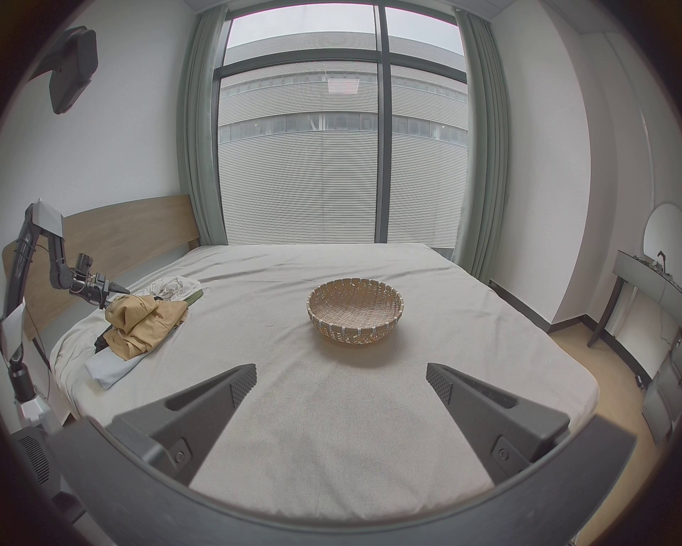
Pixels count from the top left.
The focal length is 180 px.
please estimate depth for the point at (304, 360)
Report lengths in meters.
0.410 meters

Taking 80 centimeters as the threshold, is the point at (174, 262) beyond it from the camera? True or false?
true

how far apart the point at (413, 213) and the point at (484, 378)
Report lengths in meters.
1.354 meters

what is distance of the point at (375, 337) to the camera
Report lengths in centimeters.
42.3 centimeters

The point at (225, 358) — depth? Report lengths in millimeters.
402 millimeters

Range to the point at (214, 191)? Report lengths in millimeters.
1247 millimeters

